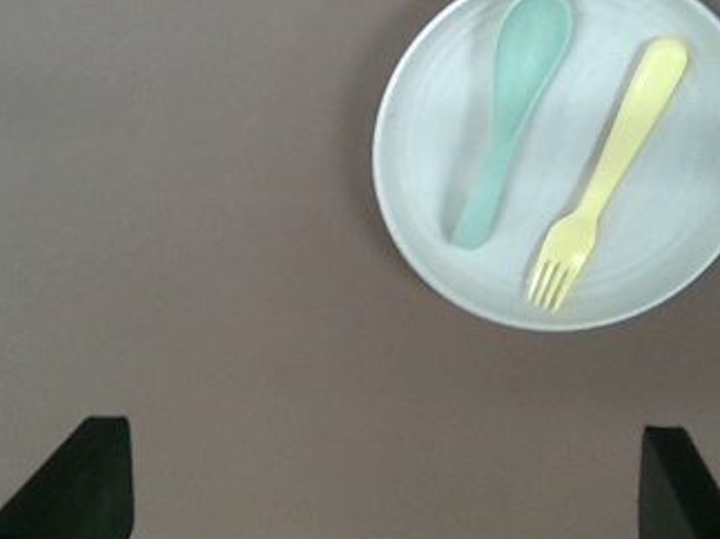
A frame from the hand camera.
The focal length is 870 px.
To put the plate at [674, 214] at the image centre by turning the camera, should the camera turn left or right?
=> Right
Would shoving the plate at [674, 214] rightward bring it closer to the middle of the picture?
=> No
